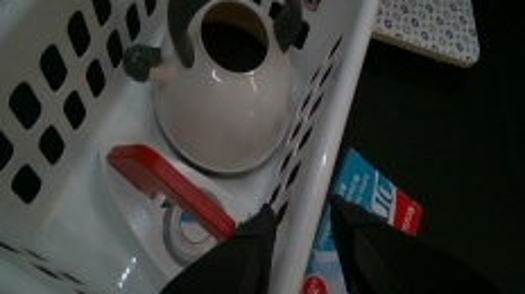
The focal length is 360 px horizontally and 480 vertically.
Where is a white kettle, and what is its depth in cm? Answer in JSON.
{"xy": [220, 78], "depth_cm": 25.3}
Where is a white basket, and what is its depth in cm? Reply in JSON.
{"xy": [75, 261], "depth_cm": 24.2}
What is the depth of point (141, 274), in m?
0.248
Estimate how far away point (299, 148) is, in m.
0.259
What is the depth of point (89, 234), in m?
0.250
